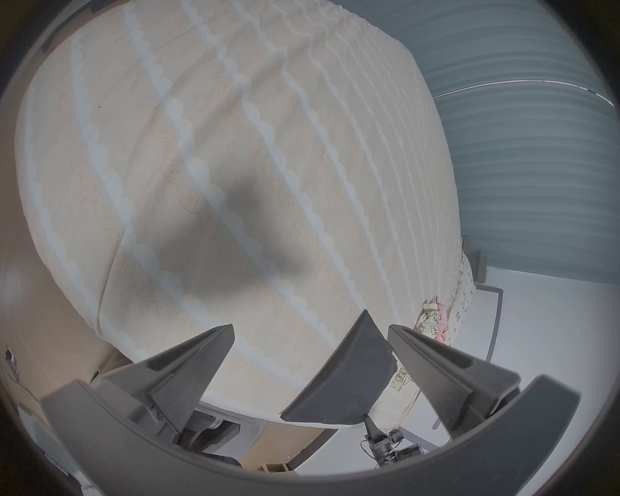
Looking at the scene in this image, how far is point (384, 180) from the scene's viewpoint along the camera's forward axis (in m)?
0.27

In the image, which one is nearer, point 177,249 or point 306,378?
point 177,249

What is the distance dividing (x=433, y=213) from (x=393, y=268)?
0.34 metres

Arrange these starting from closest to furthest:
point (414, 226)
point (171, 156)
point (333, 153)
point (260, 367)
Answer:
point (171, 156) < point (260, 367) < point (333, 153) < point (414, 226)

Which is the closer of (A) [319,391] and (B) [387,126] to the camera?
(A) [319,391]

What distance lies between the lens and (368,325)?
0.887 feet

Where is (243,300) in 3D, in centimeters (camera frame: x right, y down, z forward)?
(-6.3, 5.0, 15.1)

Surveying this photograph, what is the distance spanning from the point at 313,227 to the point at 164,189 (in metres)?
0.15

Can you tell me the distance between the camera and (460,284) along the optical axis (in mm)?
987

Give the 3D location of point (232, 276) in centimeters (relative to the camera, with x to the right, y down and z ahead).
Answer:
(-7.0, 2.6, 14.3)

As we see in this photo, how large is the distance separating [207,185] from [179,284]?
0.282 feet

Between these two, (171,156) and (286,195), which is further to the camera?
(286,195)

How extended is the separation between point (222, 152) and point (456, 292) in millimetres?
1491

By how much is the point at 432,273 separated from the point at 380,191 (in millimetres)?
460

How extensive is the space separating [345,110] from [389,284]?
32.1cm

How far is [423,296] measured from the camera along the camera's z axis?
48.5 cm

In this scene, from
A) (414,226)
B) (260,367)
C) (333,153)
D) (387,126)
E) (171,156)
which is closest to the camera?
(171,156)

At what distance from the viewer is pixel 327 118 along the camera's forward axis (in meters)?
0.19

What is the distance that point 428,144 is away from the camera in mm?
451

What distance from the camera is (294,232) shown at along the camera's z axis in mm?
177

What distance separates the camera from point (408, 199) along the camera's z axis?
0.34 m

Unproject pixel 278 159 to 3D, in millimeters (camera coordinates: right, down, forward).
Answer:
(-31, -91, 158)

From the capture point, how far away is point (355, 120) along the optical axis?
0.22 metres
